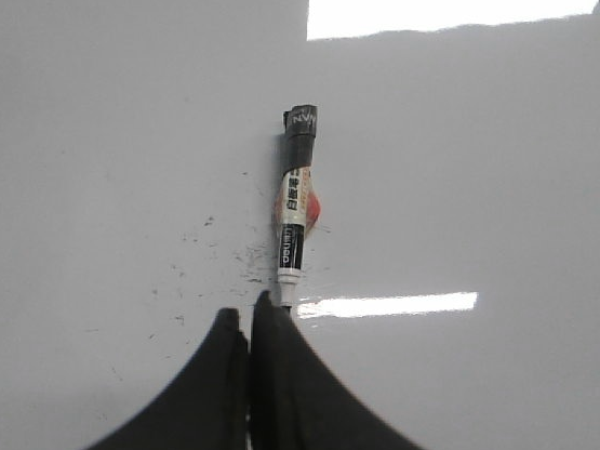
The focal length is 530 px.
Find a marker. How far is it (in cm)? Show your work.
Pixel: (298, 208)
Edge pixels: (297, 106), (297, 282)
Apparent size = 282 - 106 = 176 px
Physical size ~ 11.4 cm
Distance from the camera = focal length * physical size / apparent size = 530 * 11.4 / 176 = 34.3 cm
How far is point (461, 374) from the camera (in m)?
0.333
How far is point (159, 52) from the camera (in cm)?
38.4
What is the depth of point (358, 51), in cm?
38.2
